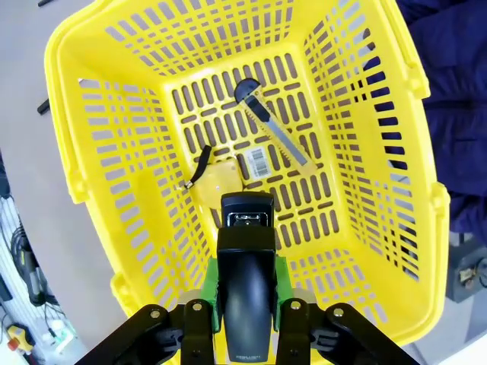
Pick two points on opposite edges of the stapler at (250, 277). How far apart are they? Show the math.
Actual size ≈ 2.6 cm
Endpoints: (218, 277), (276, 277)
Size in the image = 276 − 218 = 58 px
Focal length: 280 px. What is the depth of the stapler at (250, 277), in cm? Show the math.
Depth = focal length × actual size / size in the image = 280 × 2.6 / 58 = 12.6 cm
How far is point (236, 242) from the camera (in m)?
0.12
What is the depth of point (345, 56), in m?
0.22
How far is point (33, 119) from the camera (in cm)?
35.7
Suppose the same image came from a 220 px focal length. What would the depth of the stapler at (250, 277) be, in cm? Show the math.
Depth = focal length × actual size / size in the image = 220 × 2.6 / 58 = 9.9 cm
